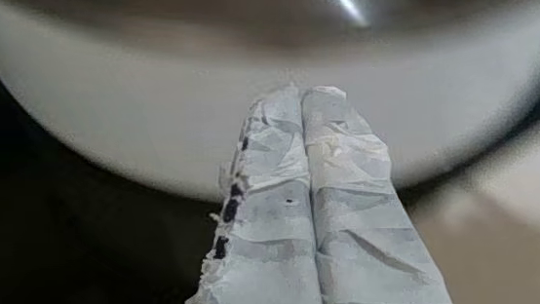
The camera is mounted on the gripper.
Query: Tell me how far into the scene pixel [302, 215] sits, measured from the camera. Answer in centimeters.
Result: 10.0 centimeters
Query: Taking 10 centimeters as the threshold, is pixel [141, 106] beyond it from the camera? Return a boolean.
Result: true
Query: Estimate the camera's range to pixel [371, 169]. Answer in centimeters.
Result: 11.0 centimeters
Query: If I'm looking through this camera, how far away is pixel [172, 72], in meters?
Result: 0.209 meters
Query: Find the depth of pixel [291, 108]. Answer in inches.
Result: 4.9 inches
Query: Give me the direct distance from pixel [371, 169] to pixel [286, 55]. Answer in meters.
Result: 0.091 meters
